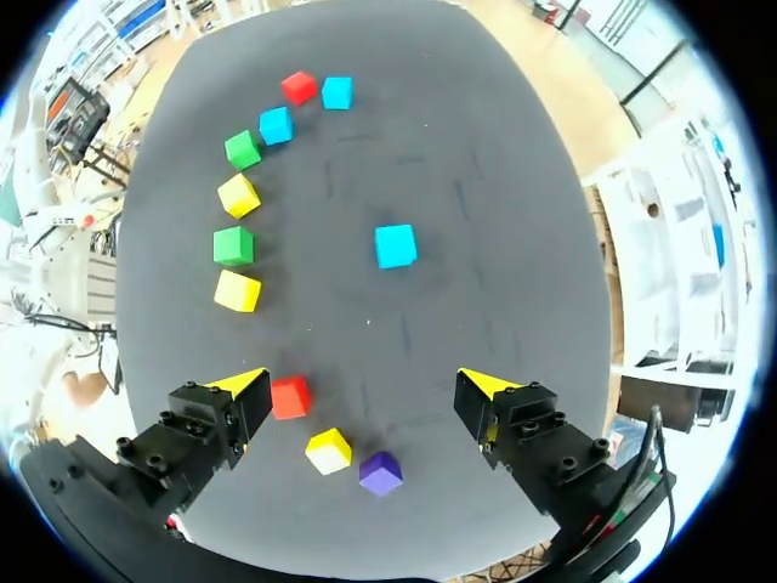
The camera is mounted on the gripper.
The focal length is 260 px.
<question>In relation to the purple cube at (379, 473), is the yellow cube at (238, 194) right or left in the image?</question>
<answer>left</answer>
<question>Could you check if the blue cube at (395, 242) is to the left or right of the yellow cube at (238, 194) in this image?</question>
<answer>right</answer>
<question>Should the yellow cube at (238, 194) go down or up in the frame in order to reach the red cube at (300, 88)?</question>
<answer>up</answer>
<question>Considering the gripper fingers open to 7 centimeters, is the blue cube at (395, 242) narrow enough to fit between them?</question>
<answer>Yes</answer>
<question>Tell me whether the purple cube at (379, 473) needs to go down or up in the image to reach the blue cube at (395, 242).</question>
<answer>up</answer>
